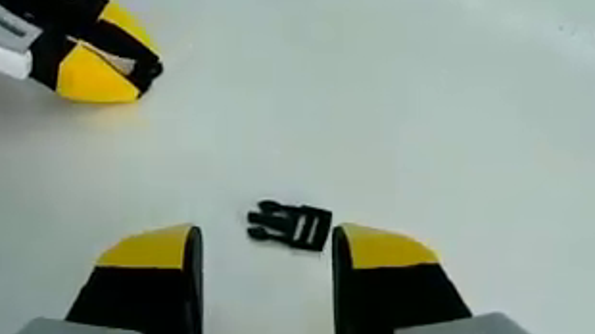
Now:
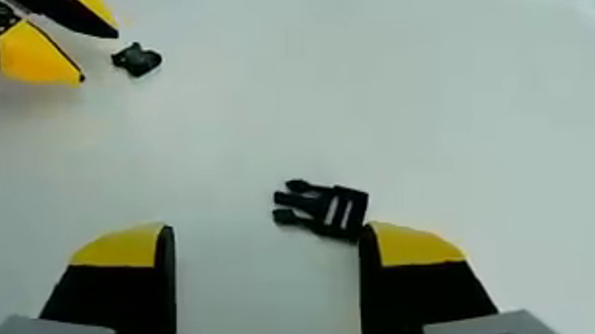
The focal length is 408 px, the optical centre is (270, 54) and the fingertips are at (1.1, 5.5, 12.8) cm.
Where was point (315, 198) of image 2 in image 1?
[284, 216]
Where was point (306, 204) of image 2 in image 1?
[276, 222]
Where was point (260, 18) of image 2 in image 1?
[238, 43]
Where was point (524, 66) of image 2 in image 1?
[488, 91]
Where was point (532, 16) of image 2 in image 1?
[498, 41]
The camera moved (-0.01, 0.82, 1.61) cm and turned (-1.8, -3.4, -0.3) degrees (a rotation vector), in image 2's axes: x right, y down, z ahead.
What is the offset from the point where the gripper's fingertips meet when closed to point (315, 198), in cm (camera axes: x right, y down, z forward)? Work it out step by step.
Same point in image 1: (284, 216)
Lens distortion: small
Corrected for the turn = (284, 216) rotated by (1.8, 3.4, 0.3) degrees = (307, 202)
Parallax in x = 307 − 315 = -8 px, too small to triangulate
Depth ≈ 13.8 cm
Right of the camera ≈ 1.6 cm
Down from the camera ≈ 5.1 cm
Offset = (right, down, depth) − fingertips = (1.6, 5.1, 13.8) − (1.1, 5.5, 12.8) = (0.5, -0.4, 1.0) cm
If I closed now, would that point be between the fingertips? maybe
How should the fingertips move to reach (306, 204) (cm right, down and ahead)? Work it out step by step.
Same point in image 1: (276, 222)
Lens distortion: small
Corrected for the turn = (276, 222) rotated by (1.8, 3.4, 0.3) degrees = (299, 208)
Parallax in x = 299 − 306 = -7 px, too small to triangulate
Depth ≈ 13.6 cm
Right of the camera ≈ 1.3 cm
Down from the camera ≈ 5.3 cm
Offset = (right, down, depth) − fingertips = (1.3, 5.3, 13.6) − (1.1, 5.5, 12.8) = (0.2, -0.2, 0.8) cm
If I closed now, would that point be between the fingertips? maybe
